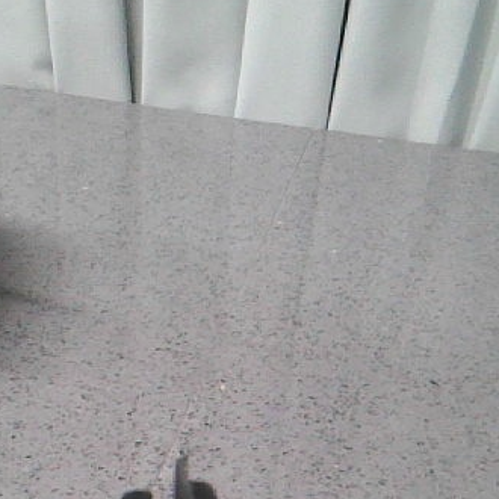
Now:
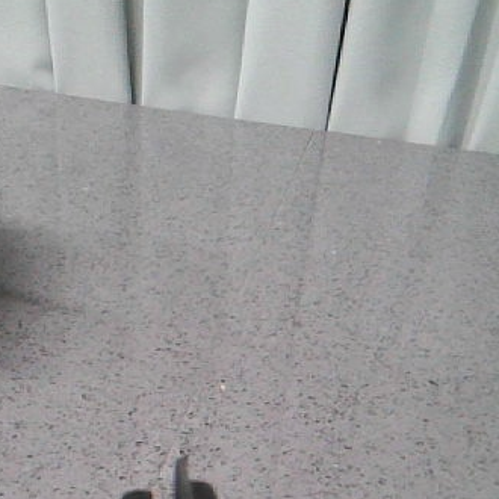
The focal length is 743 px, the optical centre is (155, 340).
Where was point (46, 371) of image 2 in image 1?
[45, 371]
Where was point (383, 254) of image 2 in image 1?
[383, 253]
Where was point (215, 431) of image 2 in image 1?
[215, 431]
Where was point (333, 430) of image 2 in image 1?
[333, 430]
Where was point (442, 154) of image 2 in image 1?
[443, 153]
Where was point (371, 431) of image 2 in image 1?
[371, 431]
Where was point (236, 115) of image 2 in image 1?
[236, 114]
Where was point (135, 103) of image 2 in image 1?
[135, 102]
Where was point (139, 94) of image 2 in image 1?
[139, 93]
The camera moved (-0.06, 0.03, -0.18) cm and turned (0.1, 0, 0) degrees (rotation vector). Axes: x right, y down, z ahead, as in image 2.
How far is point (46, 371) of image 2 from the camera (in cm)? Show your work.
Same point in image 1: (45, 371)
Lens distortion: small
Without the rotation = (45, 371) rotated by (-0.1, 0, 0) degrees = (45, 372)
Shift in x = 45 - 46 = -1 px, too small to triangulate
Estimated depth ~ 42.2 cm
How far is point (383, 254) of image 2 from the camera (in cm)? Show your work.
Same point in image 1: (383, 253)
Lens distortion: small
Without the rotation = (383, 253) rotated by (-0.1, 0, 0) degrees = (383, 254)
Shift in x = 383 - 383 = 0 px, too small to triangulate
Estimated depth ~ 53.7 cm
